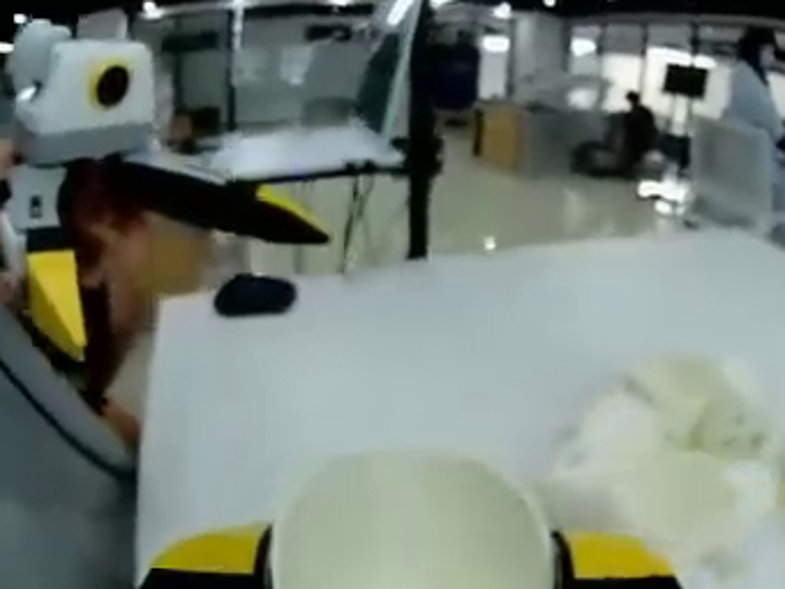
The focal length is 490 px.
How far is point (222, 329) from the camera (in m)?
0.504
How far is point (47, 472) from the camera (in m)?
0.234
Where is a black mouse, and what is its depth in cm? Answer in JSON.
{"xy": [252, 296], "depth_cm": 53.7}
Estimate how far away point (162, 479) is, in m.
0.306
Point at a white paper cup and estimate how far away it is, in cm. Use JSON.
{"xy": [412, 557], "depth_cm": 10.0}
